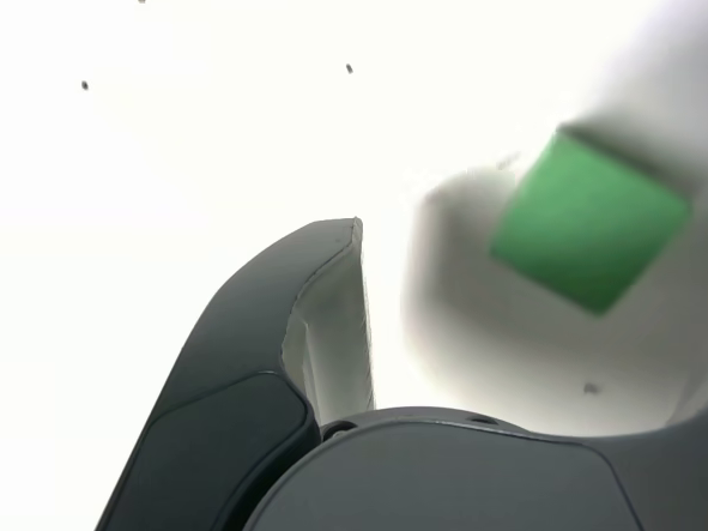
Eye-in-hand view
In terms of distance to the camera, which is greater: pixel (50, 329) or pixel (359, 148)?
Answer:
I'd go with pixel (50, 329).
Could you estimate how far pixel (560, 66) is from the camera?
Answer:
The camera is 6.0 inches from pixel (560, 66).
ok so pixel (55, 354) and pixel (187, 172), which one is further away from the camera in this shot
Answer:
That would be pixel (55, 354).
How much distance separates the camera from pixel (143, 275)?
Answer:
It's 10.3 inches away.
